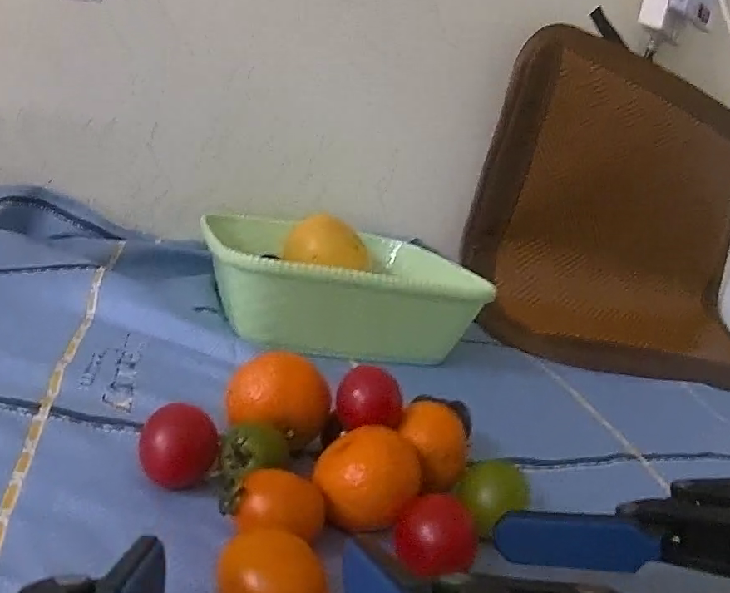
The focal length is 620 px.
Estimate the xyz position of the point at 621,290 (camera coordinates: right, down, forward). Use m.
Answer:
(0.262, -0.014, 0.596)

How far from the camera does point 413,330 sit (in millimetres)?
357

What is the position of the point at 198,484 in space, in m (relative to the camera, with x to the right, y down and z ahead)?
(-0.059, 0.067, 0.209)

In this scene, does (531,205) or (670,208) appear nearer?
(531,205)

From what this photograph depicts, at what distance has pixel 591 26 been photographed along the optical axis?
52.0 centimetres

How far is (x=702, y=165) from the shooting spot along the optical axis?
23.13 inches

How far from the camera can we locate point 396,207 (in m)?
0.53

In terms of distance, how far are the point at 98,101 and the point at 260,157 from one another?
0.13 meters

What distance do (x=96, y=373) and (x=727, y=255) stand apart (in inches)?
27.83

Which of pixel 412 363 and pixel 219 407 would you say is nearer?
pixel 219 407

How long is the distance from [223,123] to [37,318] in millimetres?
220

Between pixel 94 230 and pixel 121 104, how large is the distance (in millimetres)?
99

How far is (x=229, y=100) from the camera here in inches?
17.78

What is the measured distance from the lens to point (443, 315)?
0.36 metres

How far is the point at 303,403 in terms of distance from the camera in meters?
0.23

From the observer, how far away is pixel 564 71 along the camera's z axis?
0.49m

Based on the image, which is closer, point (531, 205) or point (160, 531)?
point (160, 531)

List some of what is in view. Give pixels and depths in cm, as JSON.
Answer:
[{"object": "orange persimmon", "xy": [271, 585], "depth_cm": 14.7}, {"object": "yellow-orange fruit", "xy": [325, 242], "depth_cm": 42.7}]
